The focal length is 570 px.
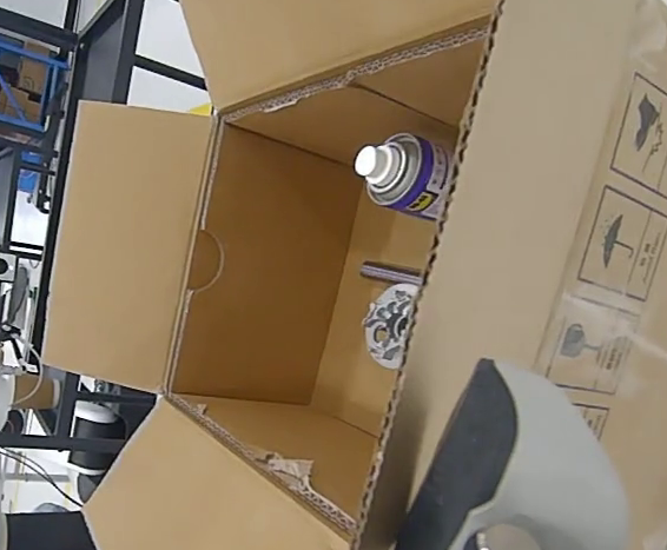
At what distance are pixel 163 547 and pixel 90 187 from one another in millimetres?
292

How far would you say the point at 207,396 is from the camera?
18.46 inches

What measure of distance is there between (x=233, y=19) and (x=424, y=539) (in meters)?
0.371

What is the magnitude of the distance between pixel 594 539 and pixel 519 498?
11mm

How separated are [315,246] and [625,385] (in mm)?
309

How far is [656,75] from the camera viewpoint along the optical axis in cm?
21.6

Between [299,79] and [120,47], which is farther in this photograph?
[120,47]

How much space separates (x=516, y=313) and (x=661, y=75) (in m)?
0.109

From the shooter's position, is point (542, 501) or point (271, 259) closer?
point (542, 501)

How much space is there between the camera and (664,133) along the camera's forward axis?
0.226 metres

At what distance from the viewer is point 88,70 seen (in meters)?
1.011

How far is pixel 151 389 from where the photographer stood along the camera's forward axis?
1.471ft

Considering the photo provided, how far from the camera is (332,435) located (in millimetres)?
446

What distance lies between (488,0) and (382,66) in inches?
2.69

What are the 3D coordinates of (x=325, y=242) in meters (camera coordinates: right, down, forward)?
(-0.011, -0.022, 0.529)

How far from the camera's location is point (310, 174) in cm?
51.4

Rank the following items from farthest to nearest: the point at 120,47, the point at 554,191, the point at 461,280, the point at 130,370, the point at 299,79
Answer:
1. the point at 120,47
2. the point at 130,370
3. the point at 299,79
4. the point at 554,191
5. the point at 461,280

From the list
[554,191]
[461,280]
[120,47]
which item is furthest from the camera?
[120,47]

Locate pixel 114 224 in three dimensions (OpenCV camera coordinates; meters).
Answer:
(-0.182, -0.038, 0.452)

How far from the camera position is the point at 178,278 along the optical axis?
0.454 meters

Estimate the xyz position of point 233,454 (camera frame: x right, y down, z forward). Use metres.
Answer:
(-0.063, 0.116, 0.343)

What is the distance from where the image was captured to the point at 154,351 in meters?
0.450

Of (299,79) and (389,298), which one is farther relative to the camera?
(389,298)
